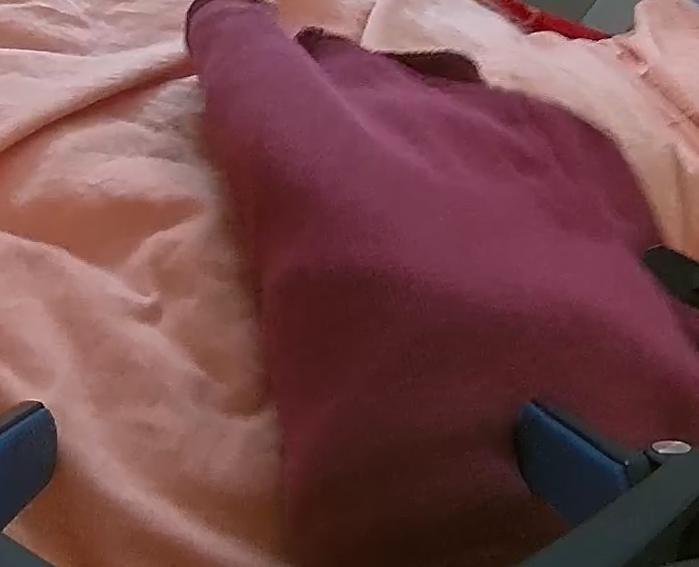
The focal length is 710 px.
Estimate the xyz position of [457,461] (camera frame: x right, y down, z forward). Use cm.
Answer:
(2.2, 3.6, 14.0)

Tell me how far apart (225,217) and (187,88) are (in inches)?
3.42

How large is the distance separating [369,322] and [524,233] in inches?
2.59

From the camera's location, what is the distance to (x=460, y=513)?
0.449 feet

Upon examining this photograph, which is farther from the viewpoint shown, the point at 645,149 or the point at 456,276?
the point at 645,149

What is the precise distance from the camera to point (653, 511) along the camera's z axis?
7.9 centimetres

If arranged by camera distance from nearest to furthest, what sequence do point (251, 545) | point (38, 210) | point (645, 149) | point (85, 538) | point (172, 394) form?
1. point (85, 538)
2. point (251, 545)
3. point (172, 394)
4. point (38, 210)
5. point (645, 149)

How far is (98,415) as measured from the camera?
160 mm

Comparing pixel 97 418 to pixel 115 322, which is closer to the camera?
pixel 97 418

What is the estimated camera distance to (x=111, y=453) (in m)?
0.155

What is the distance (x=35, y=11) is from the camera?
11.39 inches

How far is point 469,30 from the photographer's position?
22.62 inches

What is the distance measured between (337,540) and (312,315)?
0.055 metres

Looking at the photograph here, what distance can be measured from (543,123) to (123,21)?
201 millimetres

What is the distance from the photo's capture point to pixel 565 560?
0.071 metres

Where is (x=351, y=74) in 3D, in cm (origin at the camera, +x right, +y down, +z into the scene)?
(0.1, -7.8, 26.1)

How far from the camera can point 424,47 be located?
0.491 metres

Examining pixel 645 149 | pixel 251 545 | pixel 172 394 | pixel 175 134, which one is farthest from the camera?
pixel 645 149

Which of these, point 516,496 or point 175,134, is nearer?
point 516,496

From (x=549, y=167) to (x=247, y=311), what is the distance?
4.80 inches

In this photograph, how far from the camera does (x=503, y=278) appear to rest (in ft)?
0.567

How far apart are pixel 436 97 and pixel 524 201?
6.0 centimetres

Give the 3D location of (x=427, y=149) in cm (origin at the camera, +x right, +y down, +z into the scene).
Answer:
(2.5, -4.3, 22.6)
